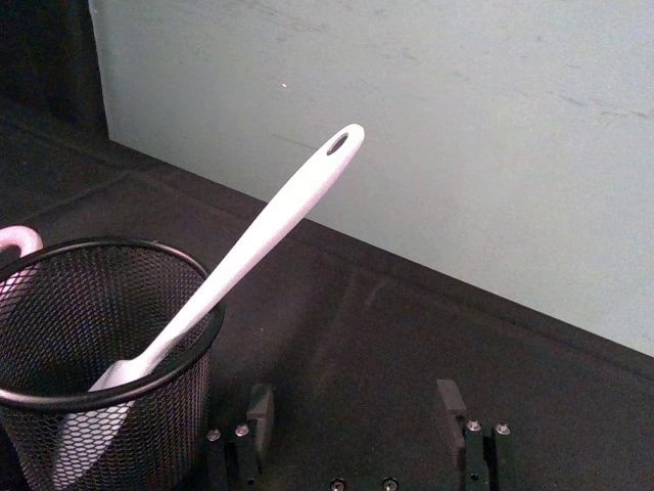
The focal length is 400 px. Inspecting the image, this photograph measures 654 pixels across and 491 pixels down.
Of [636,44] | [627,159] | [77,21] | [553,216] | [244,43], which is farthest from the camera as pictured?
[77,21]

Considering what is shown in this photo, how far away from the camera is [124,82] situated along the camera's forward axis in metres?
0.813

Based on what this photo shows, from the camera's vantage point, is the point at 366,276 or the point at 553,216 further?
the point at 553,216

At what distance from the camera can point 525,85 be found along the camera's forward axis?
0.554 meters

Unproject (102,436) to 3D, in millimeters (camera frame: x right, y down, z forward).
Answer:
(-75, 63, 133)

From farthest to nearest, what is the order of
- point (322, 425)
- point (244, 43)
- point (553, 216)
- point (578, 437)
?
point (244, 43)
point (553, 216)
point (578, 437)
point (322, 425)

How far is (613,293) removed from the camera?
25.53 inches

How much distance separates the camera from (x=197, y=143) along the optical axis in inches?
32.02

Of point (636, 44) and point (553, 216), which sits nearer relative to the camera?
point (636, 44)

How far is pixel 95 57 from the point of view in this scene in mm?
777

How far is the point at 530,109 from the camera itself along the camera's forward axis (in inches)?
22.28

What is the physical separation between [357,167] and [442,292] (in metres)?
0.390

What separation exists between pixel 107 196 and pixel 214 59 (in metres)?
0.436

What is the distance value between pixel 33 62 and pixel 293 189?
2.870 feet

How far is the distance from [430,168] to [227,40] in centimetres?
40.8

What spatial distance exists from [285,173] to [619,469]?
0.638 meters

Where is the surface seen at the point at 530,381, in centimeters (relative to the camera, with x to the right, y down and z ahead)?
(15.6, 10.3, 30.4)

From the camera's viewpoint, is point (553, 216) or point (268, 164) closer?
point (553, 216)

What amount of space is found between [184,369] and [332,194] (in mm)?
629

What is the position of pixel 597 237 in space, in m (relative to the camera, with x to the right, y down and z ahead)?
(0.418, -0.013, 0.616)

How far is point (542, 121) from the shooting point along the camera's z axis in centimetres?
56.7

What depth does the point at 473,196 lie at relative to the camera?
0.656 m

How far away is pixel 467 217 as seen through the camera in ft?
2.218
